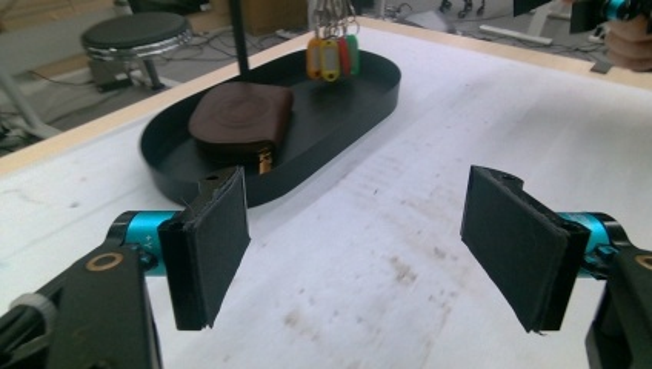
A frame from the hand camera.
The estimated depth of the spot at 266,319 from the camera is 19.4 cm.
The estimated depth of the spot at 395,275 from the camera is 21.4 cm.
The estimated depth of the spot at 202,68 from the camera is 204.0 cm.
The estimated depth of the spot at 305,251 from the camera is 23.0 cm.
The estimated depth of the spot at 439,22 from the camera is 198.6 cm.
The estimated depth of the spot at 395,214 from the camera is 25.4 cm.
